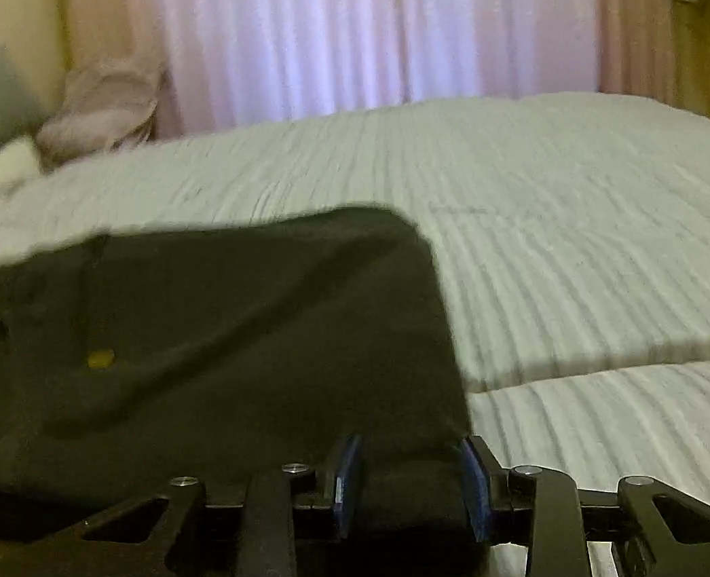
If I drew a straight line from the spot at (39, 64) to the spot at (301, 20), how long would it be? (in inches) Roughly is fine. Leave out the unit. 42
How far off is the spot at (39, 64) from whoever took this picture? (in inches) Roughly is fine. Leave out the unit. 63
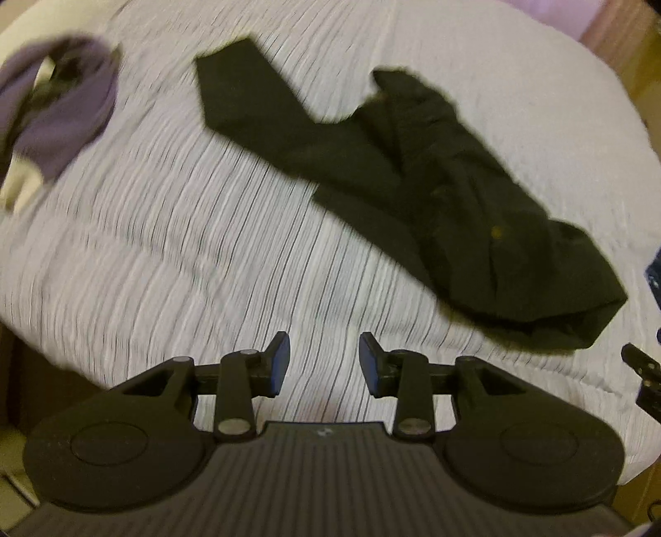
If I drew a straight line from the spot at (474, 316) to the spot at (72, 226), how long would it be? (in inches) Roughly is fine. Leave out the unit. 22
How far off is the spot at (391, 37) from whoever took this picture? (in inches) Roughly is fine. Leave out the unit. 20
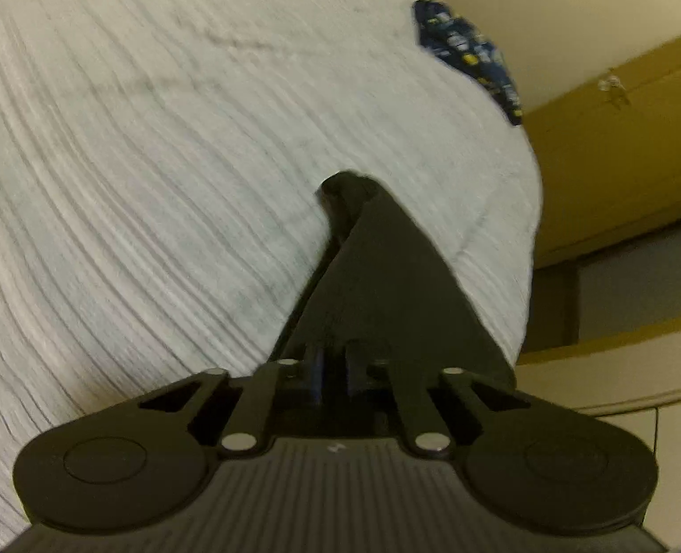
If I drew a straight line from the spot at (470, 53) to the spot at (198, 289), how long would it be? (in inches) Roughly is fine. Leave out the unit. 26
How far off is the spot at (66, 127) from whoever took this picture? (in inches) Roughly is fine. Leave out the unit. 6
